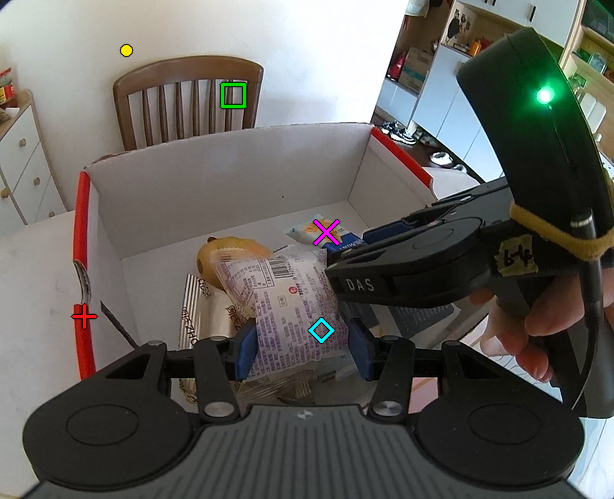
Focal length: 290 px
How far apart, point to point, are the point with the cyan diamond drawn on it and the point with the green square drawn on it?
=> Straight-line distance, the point with the cyan diamond drawn on it to the point with the green square drawn on it: 87.5cm.
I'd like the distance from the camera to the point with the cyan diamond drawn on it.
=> From where the picture was taken, the point with the cyan diamond drawn on it is about 14.4cm away.
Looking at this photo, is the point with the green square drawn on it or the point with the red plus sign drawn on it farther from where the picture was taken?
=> Between the point with the green square drawn on it and the point with the red plus sign drawn on it, the one lying at greater depth is the point with the green square drawn on it.
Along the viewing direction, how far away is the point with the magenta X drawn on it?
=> The point with the magenta X drawn on it is at a depth of 23.6cm.
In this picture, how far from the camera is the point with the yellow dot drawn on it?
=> Seen from the camera, the point with the yellow dot drawn on it lies at a depth of 54.1cm.
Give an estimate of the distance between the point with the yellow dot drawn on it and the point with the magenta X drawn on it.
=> The real-world distance between the point with the yellow dot drawn on it and the point with the magenta X drawn on it is approximately 83.1cm.
